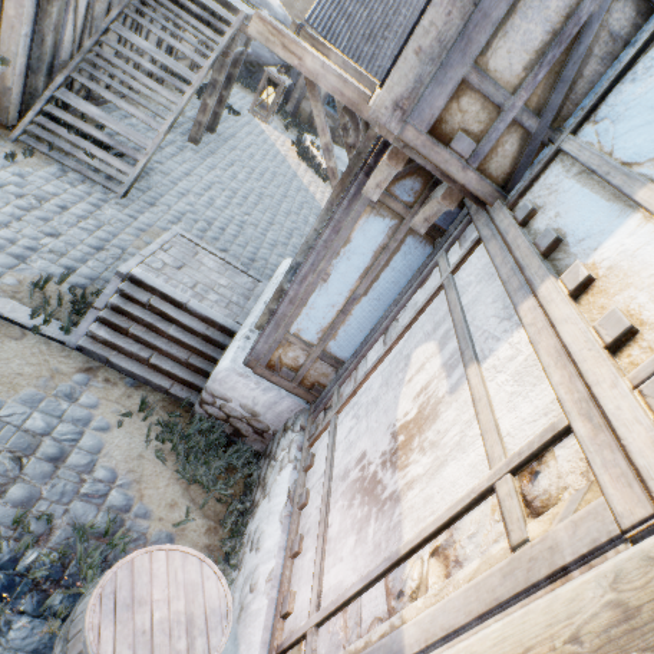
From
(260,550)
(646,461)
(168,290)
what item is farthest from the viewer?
(168,290)

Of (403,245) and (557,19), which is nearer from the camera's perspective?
(557,19)

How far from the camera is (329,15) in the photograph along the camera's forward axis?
1693 centimetres

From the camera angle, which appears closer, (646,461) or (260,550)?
(646,461)

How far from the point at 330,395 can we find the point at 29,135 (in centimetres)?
733

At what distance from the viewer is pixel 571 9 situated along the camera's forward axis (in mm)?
2849

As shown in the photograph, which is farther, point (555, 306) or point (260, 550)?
point (260, 550)

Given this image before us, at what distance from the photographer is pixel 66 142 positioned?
28.0 feet

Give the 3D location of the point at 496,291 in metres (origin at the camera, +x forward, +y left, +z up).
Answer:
(2.85, -1.09, 0.22)

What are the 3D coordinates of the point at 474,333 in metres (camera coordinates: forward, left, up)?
(2.86, -0.95, -0.05)

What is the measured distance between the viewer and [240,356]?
545cm

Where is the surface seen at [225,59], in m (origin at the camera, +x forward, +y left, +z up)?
(10.98, 2.17, 5.87)

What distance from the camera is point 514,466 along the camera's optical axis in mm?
1902

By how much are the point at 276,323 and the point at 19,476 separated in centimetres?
271

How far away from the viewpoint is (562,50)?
295cm

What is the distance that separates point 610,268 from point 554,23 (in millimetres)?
1835

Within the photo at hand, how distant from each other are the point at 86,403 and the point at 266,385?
6.28 ft

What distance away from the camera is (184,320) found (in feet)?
19.7

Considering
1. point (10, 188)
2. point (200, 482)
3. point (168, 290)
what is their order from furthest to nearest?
point (10, 188) → point (168, 290) → point (200, 482)

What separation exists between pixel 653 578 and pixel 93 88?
10.4m

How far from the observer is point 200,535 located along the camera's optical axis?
183 inches

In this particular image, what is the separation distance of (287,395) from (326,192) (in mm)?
10652

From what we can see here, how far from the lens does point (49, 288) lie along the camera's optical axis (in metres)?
6.18
